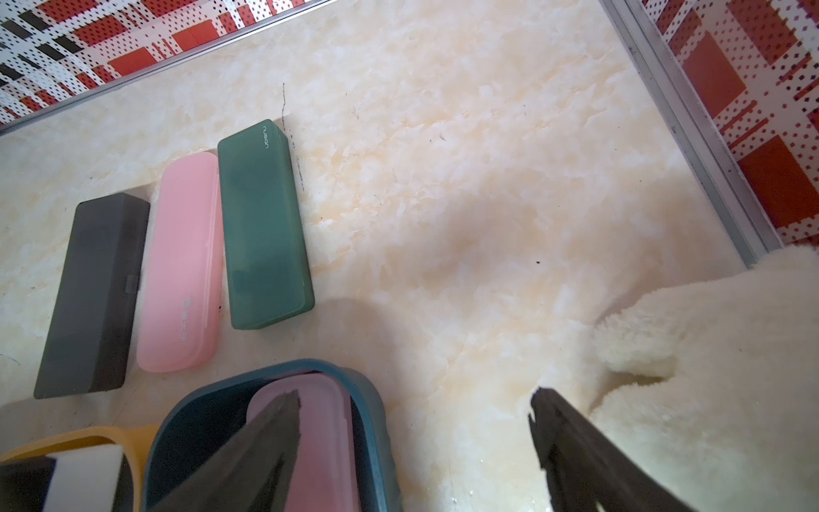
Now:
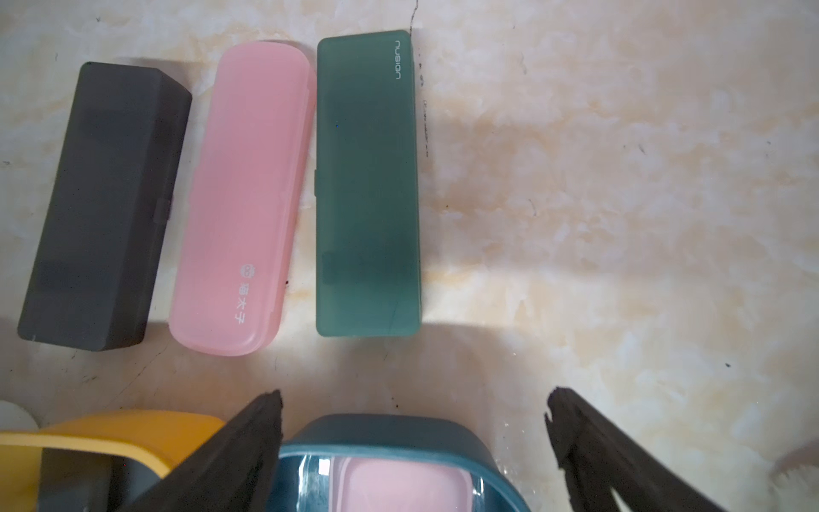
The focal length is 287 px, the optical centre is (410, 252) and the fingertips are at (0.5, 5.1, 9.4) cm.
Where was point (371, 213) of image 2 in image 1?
[262, 236]
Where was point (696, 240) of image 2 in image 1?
[492, 183]
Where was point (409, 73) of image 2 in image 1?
[276, 142]
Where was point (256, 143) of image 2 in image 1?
[187, 218]
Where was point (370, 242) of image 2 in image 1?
[263, 255]
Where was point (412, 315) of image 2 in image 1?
[297, 295]
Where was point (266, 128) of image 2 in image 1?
[192, 206]
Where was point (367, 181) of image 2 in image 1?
[256, 216]
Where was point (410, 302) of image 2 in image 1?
[295, 286]
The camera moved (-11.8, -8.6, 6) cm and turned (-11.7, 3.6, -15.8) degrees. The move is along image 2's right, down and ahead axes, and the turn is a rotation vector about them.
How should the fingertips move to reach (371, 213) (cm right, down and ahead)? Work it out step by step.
Same point in image 1: (262, 236)
Lens distortion: small
Corrected for the turn = (262, 236) rotated by (11.7, -3.6, 15.8) degrees = (250, 128)
Shift in x = 250 − 371 = -121 px
Pixels from centre = 250 − 410 = -160 px
Depth = (focal length × move right − pixels from centre × move ahead) ÷ shift = (287 × (-11.8) − (-160) × 6) ÷ (-121) = (-3386.6 − (-960)) ÷ (-121) = -2426.6 ÷ (-121) = 20.1 cm
Right of the camera = (x − centre x) × depth ÷ focal length = (371 − 410) × 20.1 ÷ 287 = -2.7 cm
Down from the camera = (y − centre y) × depth ÷ focal length = (213 − 252) × 20.1 ÷ 287 = -2.7 cm
From the fingertips = (right, down, depth) − fingertips = (-2.7, -2.7, 20.1) − (0.5, 5.1, 9.4) = (-3.2, -7.8, 10.7) cm
Would the fingertips close on that exact spot? no
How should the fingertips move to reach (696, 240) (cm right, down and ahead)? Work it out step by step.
Same point in image 1: (492, 183)
Lens distortion: small
Corrected for the turn = (492, 183) rotated by (11.7, -3.6, 15.8) degrees = (502, 144)
Shift in x = 502 − 696 = -194 px
Pixels from centre = 502 − 410 = 92 px
Depth = (focal length × move right − pixels from centre × move ahead) ÷ shift = (287 × (-11.8) − 92 × 6) ÷ (-194) = (-3386.6 − 552) ÷ (-194) = -3938.6 ÷ (-194) = 20.3 cm
Right of the camera = (x − centre x) × depth ÷ focal length = (696 − 410) × 20.3 ÷ 287 = 20.2 cm
Down from the camera = (y − centre y) × depth ÷ focal length = (240 − 252) × 20.3 ÷ 287 = -0.8 cm
From the fingertips = (right, down, depth) − fingertips = (20.2, -0.8, 20.3) − (0.5, 5.1, 9.4) = (19.7, -5.9, 10.9) cm
Would the fingertips close on that exact spot? no
